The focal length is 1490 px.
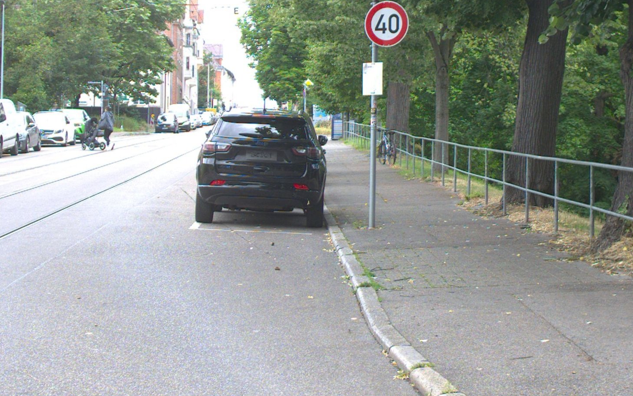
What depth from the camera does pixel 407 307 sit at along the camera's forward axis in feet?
38.3

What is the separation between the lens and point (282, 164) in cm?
2005

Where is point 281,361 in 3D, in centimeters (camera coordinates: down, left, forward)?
(101, 22, 932)

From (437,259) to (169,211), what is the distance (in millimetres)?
8147

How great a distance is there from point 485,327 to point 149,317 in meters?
2.55

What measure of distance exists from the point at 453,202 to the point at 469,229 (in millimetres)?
5675

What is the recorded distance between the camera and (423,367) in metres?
8.95

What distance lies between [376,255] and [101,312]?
5397 mm

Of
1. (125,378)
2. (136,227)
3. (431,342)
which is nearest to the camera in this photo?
(125,378)

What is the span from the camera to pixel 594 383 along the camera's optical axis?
806cm

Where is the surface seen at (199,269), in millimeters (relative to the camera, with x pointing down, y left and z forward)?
(699, 1148, 14663)

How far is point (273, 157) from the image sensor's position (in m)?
20.1

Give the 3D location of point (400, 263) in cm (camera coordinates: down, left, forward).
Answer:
(66, -85, 1510)

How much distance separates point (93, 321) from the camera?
1081 centimetres

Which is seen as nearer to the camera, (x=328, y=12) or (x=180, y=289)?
(x=180, y=289)

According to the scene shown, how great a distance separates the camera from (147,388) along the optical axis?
8.31 meters

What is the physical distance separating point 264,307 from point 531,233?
7.01 meters

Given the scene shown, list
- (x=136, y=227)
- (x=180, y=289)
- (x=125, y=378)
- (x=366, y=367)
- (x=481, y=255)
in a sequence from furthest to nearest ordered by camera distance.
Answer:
(x=136, y=227) → (x=481, y=255) → (x=180, y=289) → (x=366, y=367) → (x=125, y=378)

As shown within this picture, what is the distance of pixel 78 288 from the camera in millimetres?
12956

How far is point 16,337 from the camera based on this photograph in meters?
10.1

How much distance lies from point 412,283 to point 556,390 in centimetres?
547

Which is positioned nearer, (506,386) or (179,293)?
(506,386)
